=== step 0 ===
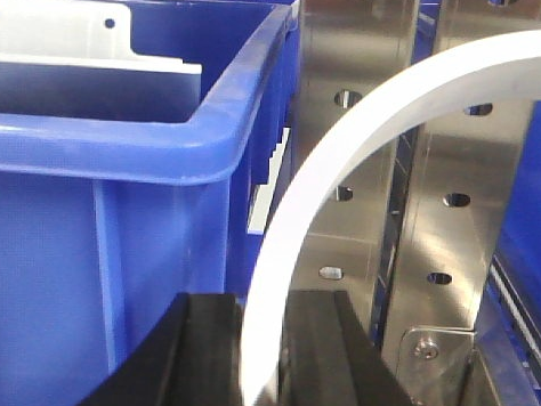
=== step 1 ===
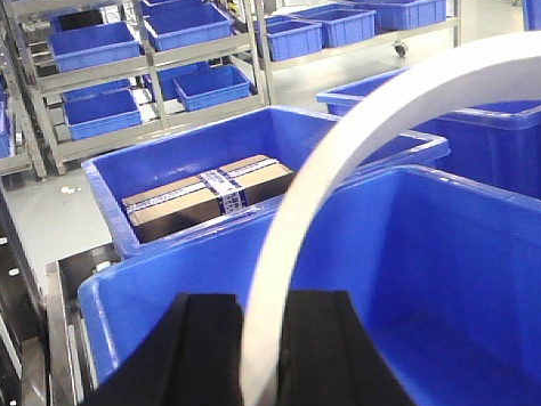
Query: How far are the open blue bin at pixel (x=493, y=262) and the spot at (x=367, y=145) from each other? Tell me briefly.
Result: About 15.4 inches, straight-line.
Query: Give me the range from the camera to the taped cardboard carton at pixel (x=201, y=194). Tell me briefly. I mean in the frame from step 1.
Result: 34.3 inches, roughly.
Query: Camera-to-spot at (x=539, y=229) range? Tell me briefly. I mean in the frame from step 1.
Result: About 16.0 inches from the camera.
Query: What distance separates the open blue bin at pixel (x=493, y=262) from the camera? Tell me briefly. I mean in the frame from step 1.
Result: Around 18.2 inches.
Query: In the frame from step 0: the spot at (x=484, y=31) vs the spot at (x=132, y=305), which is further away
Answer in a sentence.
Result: It's the spot at (x=484, y=31).
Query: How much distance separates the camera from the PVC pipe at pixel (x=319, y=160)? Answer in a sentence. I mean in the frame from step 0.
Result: It's about 4.4 inches away.
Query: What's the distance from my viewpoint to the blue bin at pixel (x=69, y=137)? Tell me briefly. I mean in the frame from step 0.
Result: Approximately 6.5 inches.
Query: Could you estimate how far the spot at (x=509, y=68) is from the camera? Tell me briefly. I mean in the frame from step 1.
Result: Depth: 4.4 inches.
